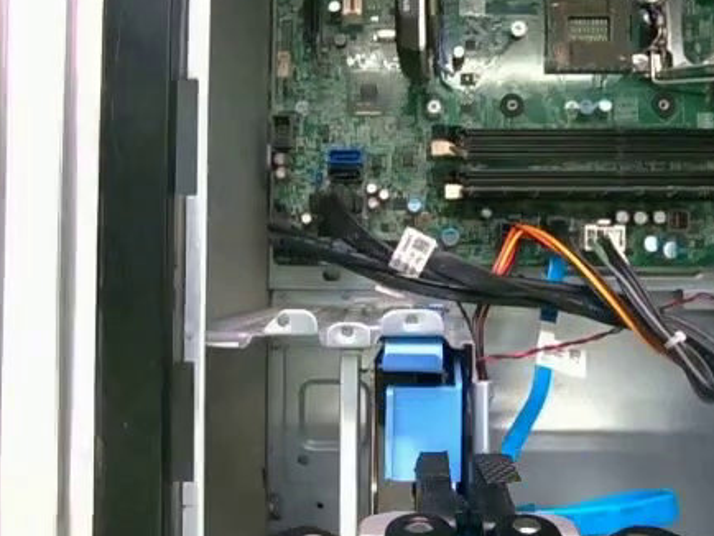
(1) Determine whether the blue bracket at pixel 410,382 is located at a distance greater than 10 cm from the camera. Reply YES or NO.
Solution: YES
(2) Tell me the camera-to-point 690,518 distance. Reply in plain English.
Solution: 32.4 cm from the camera.
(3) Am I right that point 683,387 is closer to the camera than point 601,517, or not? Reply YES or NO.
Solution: NO
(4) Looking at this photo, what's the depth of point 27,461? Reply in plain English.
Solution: Close to 37.0 cm.
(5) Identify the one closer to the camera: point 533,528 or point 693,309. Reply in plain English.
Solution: Point 533,528 is nearer the lens.
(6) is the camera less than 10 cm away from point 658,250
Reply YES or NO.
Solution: NO
